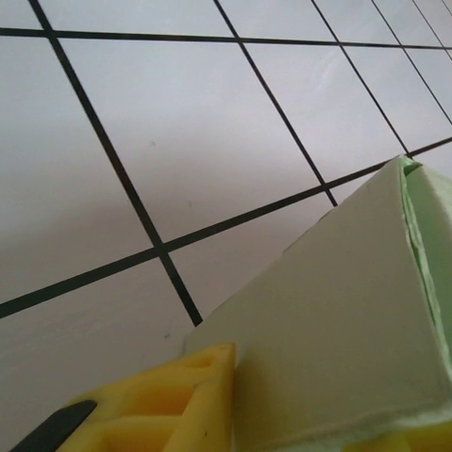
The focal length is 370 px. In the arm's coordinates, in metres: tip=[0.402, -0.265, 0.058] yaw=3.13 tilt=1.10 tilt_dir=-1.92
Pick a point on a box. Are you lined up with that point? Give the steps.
Box: at (358, 320)
Spot straight below the gripper: (286, 363)
Offset right in the image ≈ -0.005 m (measured in the arm's xy plane; from this camera angle, the point appears right of the landing spot)
Offset up in the image ≈ 0.002 m
Image right, in the arm's axes = (cos(yaw), sin(yaw)) = (cos(3.13), sin(3.13)) = (-1.000, 0.012)
Image up, in the arm's axes = (-sin(yaw), cos(yaw)) = (-0.012, -1.000)
Move = offset right × image right + offset up × image up = -0.005 × (-1.000, 0.012) + 0.002 × (-0.012, -1.000) = (0.005, -0.002) m
New position = tip + move = (0.402, -0.265) + (0.005, -0.002) = (0.407, -0.267) m
Distance to move = √(0.005² + (-0.002)²) = 0.005 m
Lined up (within 0.02 m)? 0.005 < 0.02, so yes
